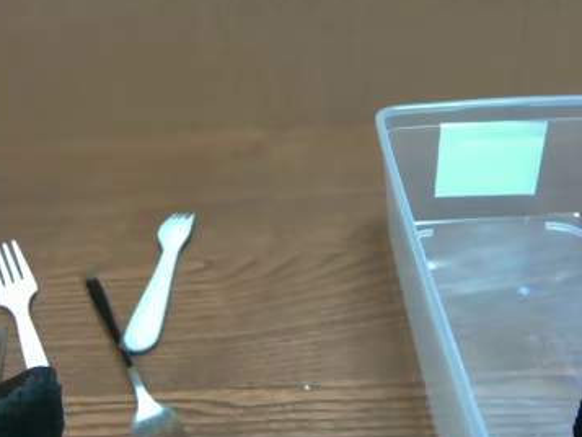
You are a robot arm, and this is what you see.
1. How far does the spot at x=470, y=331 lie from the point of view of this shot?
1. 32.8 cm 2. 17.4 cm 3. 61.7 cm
1. 32.8 cm
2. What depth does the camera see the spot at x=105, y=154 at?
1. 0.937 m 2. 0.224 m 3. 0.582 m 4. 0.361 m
3. 0.582 m
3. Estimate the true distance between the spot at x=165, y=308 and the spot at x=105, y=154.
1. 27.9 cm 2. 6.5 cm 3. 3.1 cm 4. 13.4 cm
1. 27.9 cm
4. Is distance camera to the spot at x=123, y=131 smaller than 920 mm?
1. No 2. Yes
2. Yes
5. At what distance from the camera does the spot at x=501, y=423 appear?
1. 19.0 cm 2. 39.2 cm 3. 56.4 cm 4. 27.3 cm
4. 27.3 cm
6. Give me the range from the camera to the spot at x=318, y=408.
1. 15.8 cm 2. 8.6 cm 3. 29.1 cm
3. 29.1 cm
